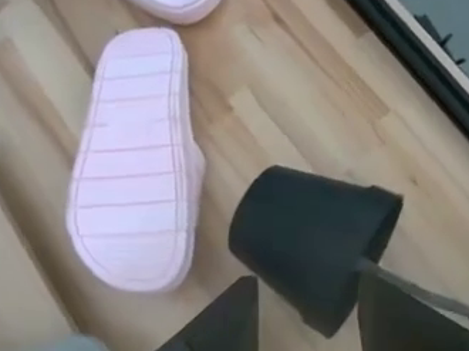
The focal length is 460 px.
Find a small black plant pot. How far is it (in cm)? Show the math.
Location: (313, 223)
Edges: (277, 290), (337, 180)
Span in the image = √((337 − 277)² + (290 − 180)²) = 125 px
Actual span ≈ 9.0 cm
Distance from the camera = focal length × actual span / span in the image = 460 × 9.0 / 125 = 33.1 cm
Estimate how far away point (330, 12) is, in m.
0.455
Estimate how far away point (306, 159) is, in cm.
42.8
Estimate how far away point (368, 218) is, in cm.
29.9
